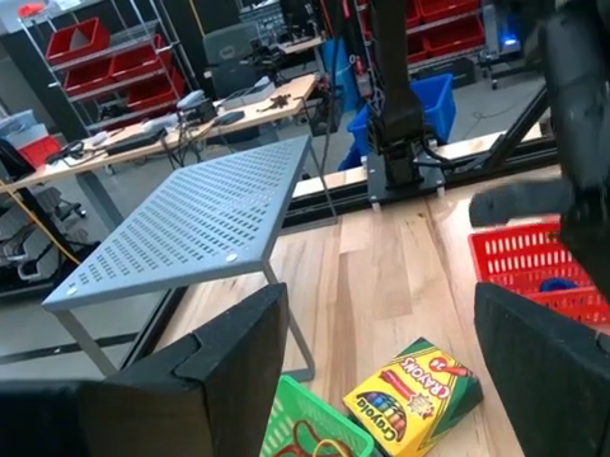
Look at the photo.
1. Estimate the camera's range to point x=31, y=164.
Approx. 230.0 centimeters.
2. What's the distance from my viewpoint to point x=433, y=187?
Approx. 63.9 centimeters.
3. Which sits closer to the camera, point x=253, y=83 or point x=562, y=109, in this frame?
Point x=562, y=109.
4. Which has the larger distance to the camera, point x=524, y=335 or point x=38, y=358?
Point x=38, y=358.
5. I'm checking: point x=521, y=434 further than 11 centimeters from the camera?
Nope.
